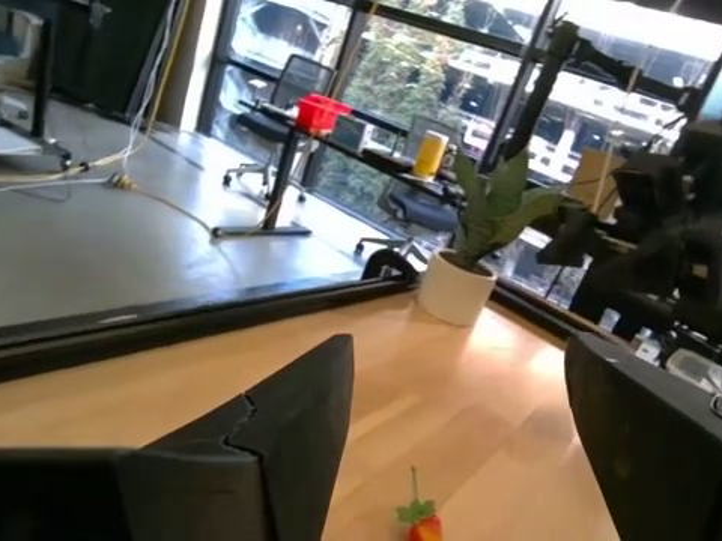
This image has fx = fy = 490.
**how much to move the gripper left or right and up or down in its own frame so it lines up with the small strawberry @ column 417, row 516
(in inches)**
Move the gripper 0.1 in left and 8.0 in down.

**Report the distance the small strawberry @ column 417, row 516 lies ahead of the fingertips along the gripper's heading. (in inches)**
I'd say 5.9 in.

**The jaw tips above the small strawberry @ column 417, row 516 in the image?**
Yes.

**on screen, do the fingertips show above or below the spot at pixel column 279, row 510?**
In the picture, the fingertips are above the spot at pixel column 279, row 510.

